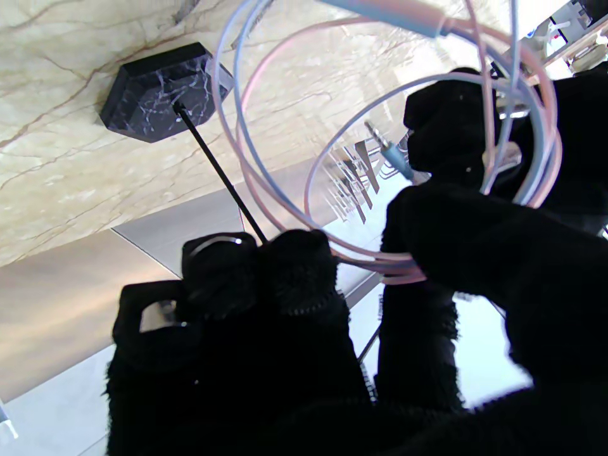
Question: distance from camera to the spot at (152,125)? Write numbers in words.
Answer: Twenty-six centimetres

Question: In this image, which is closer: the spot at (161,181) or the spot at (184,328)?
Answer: The spot at (184,328)

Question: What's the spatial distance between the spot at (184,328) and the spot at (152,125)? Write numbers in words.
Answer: Twenty-one centimetres

